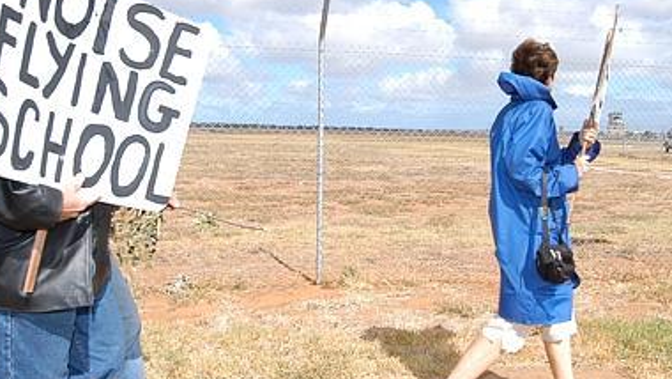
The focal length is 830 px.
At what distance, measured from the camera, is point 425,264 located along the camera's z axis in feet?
32.1

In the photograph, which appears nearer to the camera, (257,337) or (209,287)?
(257,337)

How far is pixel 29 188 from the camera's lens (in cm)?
250

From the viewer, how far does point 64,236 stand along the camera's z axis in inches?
105

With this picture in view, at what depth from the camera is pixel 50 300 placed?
2610 mm

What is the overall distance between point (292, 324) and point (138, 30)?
12.1 feet

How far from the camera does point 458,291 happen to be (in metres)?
7.71

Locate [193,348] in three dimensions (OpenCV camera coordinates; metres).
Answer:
(-0.92, 1.03, 5.45)

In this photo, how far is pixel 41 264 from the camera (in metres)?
2.59

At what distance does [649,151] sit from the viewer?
66.2 metres

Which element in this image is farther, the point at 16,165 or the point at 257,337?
the point at 257,337

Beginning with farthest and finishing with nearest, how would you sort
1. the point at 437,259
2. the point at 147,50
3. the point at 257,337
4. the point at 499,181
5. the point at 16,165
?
1. the point at 437,259
2. the point at 257,337
3. the point at 499,181
4. the point at 147,50
5. the point at 16,165

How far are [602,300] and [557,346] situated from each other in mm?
3647

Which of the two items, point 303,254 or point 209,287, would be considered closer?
point 209,287

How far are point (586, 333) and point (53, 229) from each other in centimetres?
425

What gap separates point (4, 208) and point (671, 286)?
6891 millimetres

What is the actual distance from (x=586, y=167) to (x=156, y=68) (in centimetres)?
214

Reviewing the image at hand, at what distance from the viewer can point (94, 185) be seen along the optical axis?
9.38 ft

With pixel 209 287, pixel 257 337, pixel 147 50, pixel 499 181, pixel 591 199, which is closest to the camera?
pixel 147 50

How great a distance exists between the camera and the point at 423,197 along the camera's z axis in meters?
20.8

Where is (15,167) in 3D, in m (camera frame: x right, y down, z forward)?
(-0.94, -0.07, 2.51)

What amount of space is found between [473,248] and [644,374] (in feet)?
21.1

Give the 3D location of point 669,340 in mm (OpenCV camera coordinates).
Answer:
(2279, 1035, 5568)
